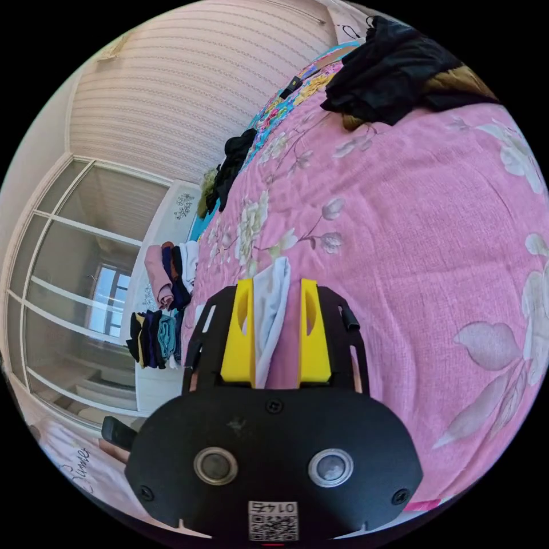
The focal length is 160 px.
Distance, the spot at pixel (389, 238) to the spot at pixel (201, 243) in centimetres?
Somewhere around 86.1cm.
How far apart, point to point, are the spot at pixel (314, 292) and the spot at pixel (154, 178) in centimetres?
~217.4cm
How big is the depth gap between the spot at pixel (177, 168) and the spot at pixel (201, 243) in centimetres?
Around 49.5cm, I think.
The spot at pixel (389, 238) closer than 7cm to the lens? Write 1 for yes and 0 for no.
0
How far away from the viewer does the spot at pixel (154, 178) sit in centimetres?
Roughly 128.4cm.
Which object has the greater depth, the spot at pixel (199, 249) or the spot at pixel (351, 240)?
the spot at pixel (199, 249)
What is the direct line distance between the spot at pixel (199, 249) and the spot at pixel (177, 168) in centimetres?
Looks like 134.7cm.
